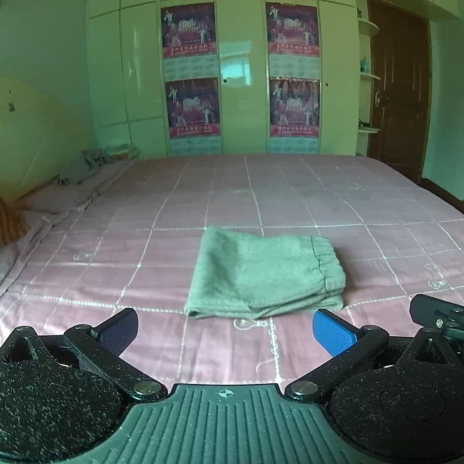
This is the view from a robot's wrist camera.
* **viewer distance to the pink checked bed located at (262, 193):** 93 cm
* **farther target (the grey cloth, the door):** the door
* **d(the door located at (398, 89), the grey cloth located at (84, 168)):** 285 cm
* **est. distance the pink checked bed to the grey pants located at (262, 275):** 49 cm
